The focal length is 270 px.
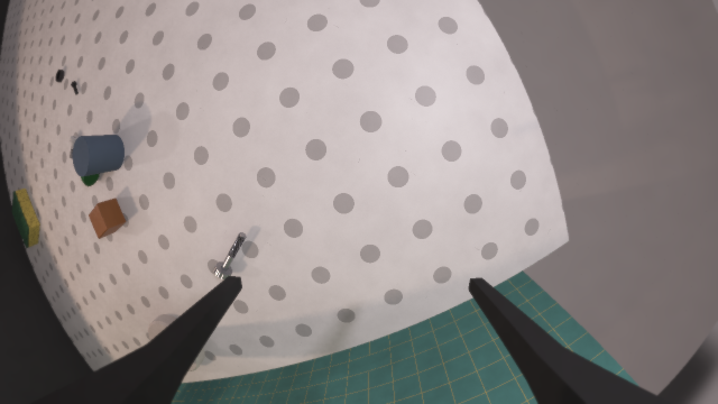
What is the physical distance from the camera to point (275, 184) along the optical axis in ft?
0.78

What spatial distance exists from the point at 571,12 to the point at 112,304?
1634 mm

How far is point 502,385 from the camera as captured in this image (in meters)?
0.27

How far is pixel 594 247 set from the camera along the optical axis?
0.87 m

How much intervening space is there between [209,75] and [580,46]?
125.7 centimetres

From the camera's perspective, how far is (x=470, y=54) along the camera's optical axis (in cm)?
20.6

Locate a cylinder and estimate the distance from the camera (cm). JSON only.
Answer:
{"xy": [98, 154], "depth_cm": 19.3}

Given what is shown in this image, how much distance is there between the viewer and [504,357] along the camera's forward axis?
0.31 m

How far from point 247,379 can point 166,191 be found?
0.52 metres

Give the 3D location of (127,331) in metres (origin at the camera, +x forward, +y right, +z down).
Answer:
(0.297, -0.386, 0.216)

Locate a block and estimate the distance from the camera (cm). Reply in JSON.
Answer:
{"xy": [107, 218], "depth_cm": 22.3}

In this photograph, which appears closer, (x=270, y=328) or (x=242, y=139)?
(x=242, y=139)

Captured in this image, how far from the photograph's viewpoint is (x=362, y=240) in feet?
0.81

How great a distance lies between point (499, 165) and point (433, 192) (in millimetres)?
69

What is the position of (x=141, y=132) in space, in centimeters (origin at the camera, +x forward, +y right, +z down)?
(23.0, -24.5, -7.8)

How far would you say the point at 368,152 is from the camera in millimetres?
229

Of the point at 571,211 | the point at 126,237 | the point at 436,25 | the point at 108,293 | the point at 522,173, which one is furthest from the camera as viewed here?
the point at 571,211

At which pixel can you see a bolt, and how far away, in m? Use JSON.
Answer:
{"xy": [224, 267], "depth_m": 0.243}

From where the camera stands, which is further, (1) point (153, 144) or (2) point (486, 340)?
(2) point (486, 340)

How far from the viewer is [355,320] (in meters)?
0.26
